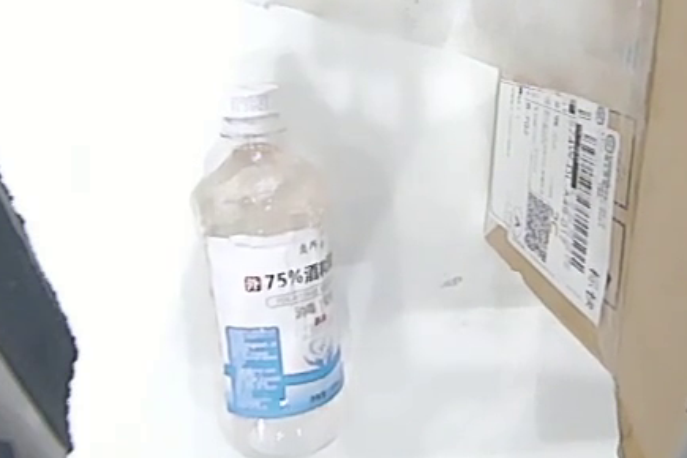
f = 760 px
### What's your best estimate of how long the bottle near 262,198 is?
7.1 inches

